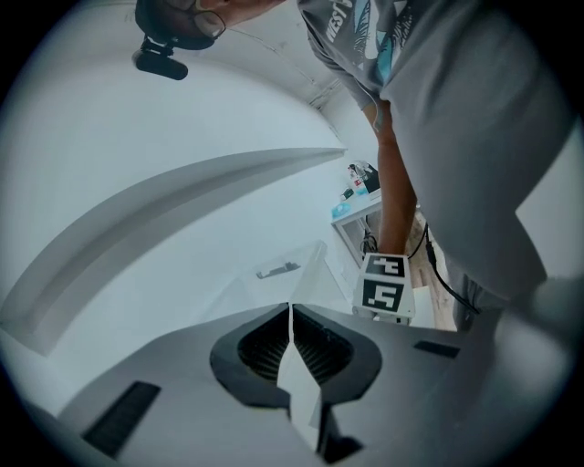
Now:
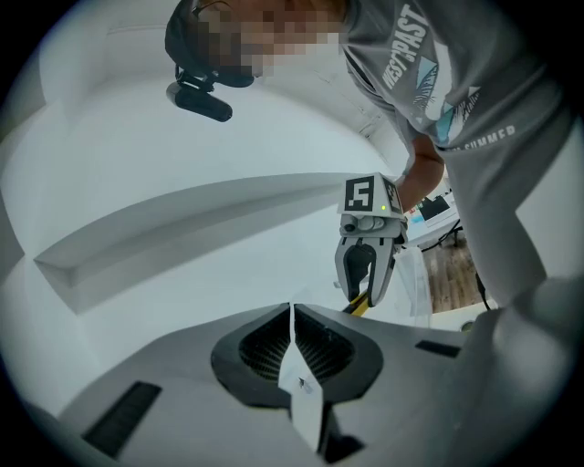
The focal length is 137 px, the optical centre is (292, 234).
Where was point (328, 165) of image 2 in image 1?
[255, 142]
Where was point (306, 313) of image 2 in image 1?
on the gripper
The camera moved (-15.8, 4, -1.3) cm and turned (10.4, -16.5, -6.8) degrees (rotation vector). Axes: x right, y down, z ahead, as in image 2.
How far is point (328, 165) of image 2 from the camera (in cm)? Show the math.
In image 1: (255, 142)
Lens distortion: too large to triangulate
Depth by eye ≈ 76.5 cm
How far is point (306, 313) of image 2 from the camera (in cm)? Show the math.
In image 1: it moves with the camera, so can't triangulate
Depth by eye ≈ 8.9 cm
